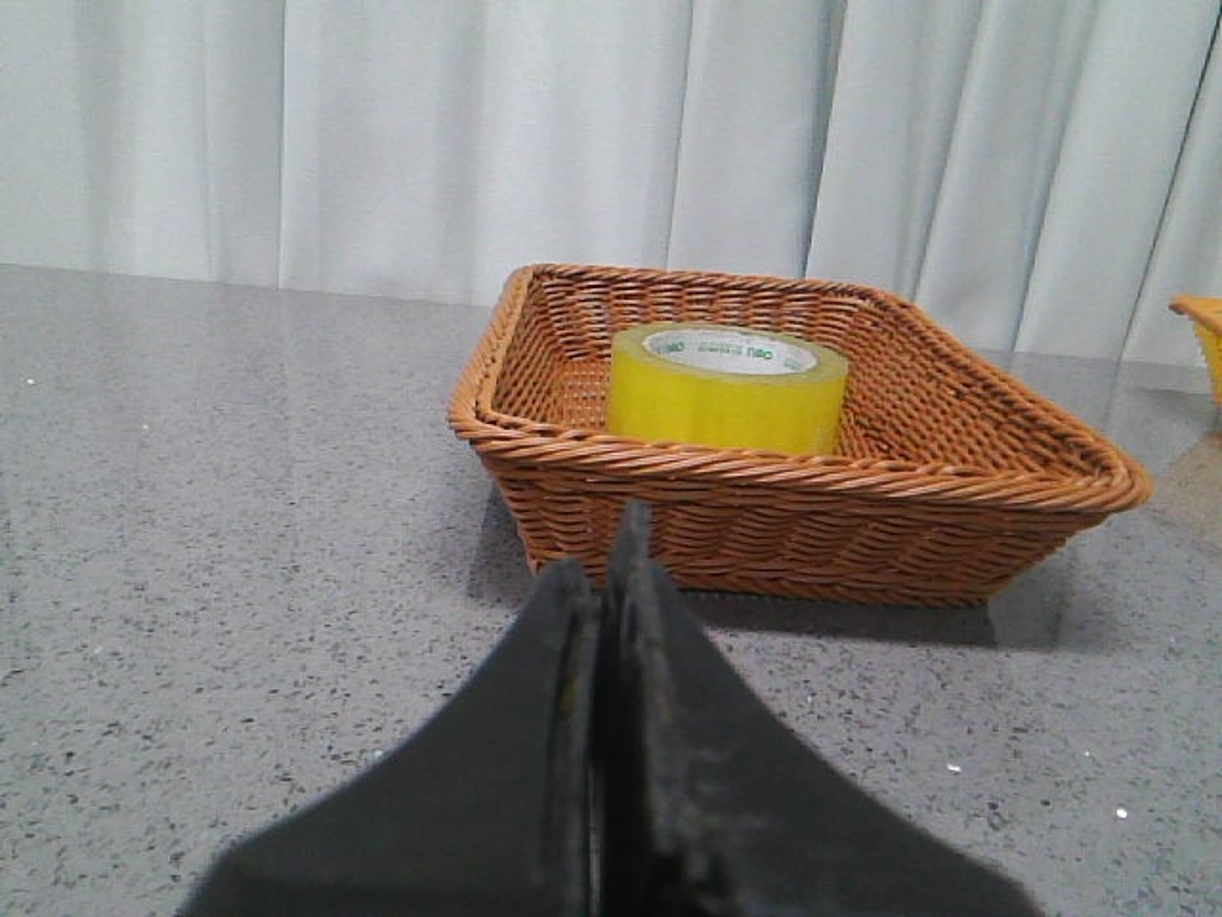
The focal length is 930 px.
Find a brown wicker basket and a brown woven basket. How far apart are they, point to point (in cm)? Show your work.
Brown wicker basket: at (802, 488), depth ≈ 29.5 cm
Brown woven basket: at (1012, 501), depth ≈ 29.9 cm
Difference in the image plane ≈ 6.7 cm
Depth difference = 29.9 - 29.5 = 0.4 cm
Total distance = √(difference in the image plane² + depth difference²) = √(6.7² + 0.4²) = 6.7 cm
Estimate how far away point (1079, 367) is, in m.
0.775
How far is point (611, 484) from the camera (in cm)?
30.2
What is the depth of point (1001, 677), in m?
0.314
